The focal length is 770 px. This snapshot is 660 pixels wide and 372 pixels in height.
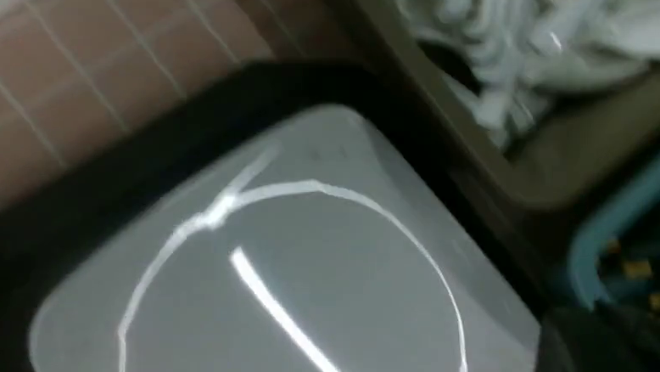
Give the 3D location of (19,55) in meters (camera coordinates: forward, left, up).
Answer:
(0.422, 0.172, 0.072)

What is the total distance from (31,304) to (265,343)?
0.128m

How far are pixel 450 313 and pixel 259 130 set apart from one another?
16.2 cm

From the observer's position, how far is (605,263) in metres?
0.491

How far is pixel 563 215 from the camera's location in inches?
19.55

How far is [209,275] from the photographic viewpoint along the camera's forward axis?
433 mm

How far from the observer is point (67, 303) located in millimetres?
400

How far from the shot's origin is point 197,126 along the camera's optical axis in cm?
43.6

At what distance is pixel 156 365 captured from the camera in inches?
16.35

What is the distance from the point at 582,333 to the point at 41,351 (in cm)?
34.9

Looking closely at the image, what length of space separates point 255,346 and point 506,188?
0.539ft

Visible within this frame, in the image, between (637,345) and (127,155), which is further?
(127,155)

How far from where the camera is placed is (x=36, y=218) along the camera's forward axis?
15.52 inches

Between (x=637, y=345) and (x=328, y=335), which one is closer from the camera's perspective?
(x=637, y=345)

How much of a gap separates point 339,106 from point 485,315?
0.158 meters

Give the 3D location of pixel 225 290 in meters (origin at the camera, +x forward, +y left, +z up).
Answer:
(0.435, 0.059, -0.059)

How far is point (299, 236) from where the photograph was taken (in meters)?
0.455

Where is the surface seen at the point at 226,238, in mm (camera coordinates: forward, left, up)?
(440, 59, -30)

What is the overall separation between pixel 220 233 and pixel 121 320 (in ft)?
0.235

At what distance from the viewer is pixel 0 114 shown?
413 millimetres
